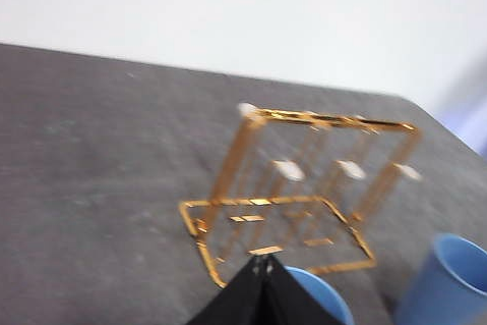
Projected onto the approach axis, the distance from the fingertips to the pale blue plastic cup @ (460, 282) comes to 0.260 meters.
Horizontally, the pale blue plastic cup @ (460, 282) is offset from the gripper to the right.
